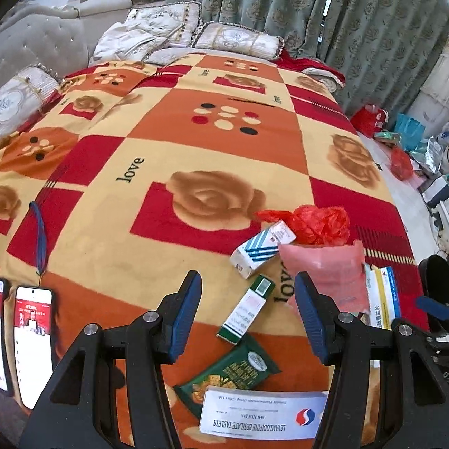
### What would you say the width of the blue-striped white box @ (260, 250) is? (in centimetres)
2.8 centimetres

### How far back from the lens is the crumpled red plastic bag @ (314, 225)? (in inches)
About 9.2 inches from the camera.

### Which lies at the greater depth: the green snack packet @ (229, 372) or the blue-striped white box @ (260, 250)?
The blue-striped white box is more distant.

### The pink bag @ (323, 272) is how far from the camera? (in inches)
It's roughly 6.8 inches from the lens.

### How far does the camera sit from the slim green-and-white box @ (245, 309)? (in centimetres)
Roughly 18.6 centimetres from the viewpoint.

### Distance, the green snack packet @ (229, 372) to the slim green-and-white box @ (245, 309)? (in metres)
Best guess: 0.063 metres.

